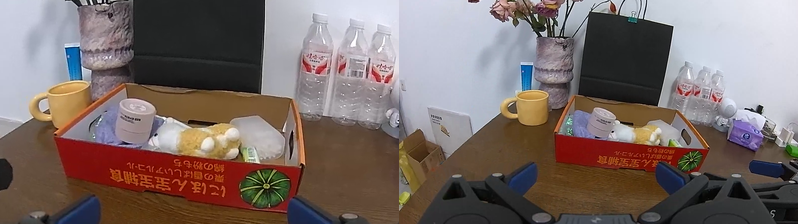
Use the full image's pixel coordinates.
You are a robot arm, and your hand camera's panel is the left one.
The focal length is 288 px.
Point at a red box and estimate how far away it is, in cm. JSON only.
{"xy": [179, 180], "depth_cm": 34.7}
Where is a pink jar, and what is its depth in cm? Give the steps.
Location: (134, 124)
Opposite edges: (116, 118), (153, 125)
Span in pixels = sqrt((153 - 116)**2 + (125 - 118)**2) = 38 px
Real span ~ 5.4 cm
Distance = focal length * real span / span in pixels = 288 * 5.4 / 38 = 40.9 cm
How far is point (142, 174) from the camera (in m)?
0.357
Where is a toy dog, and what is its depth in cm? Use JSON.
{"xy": [198, 142], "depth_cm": 38.5}
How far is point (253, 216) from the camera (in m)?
0.335
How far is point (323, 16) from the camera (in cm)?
50.0
